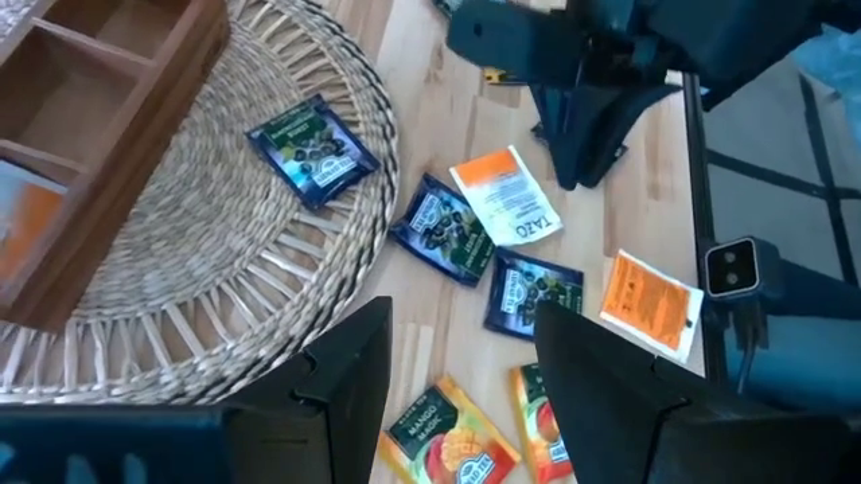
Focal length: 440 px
[request] From the camera's view, which side of the white-and-orange tea packet located at (501, 188) should you push, right or left, to slide it away from the dark packet located at (306, 143)?
[reply] left
[request] Seen from the camera, does reaching the dark packet located at (306, 143) from its left put the hand between the white-and-orange tea packet located at (501, 188) and the dark packet located at (306, 143)?
[reply] no
